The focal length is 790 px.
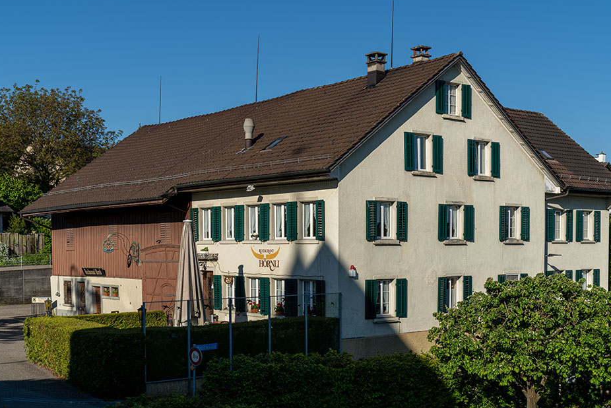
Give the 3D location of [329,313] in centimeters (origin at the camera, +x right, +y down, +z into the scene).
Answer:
(74, 337, 2413)

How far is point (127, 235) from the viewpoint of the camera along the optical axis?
32922mm

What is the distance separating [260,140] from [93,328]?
1037 centimetres

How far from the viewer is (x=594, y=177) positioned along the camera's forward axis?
35984mm

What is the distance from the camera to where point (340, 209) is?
2404cm

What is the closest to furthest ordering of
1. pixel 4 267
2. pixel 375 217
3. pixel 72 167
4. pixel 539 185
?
pixel 375 217 < pixel 539 185 < pixel 4 267 < pixel 72 167

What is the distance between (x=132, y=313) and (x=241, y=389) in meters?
11.2

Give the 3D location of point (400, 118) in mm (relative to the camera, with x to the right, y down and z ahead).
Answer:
(3117, -2813, 25946)

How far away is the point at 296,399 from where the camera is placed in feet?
57.1

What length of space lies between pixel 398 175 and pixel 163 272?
1061 cm

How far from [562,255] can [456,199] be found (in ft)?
28.4

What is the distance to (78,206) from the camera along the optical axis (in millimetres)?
34794

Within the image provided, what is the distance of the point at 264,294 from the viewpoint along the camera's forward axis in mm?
26439

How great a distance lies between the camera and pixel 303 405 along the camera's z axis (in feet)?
57.5

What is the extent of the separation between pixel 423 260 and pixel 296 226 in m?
4.58

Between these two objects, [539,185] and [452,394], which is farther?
[539,185]

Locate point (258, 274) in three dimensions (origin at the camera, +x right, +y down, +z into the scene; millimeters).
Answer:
(-1609, 2396, 26802)

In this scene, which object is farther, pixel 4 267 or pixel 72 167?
pixel 72 167

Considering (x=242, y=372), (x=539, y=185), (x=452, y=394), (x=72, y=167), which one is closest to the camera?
(x=242, y=372)

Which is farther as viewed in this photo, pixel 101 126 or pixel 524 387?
pixel 101 126

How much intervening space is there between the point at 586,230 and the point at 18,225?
123 feet

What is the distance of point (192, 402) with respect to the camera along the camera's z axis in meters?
13.3

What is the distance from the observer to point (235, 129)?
109ft
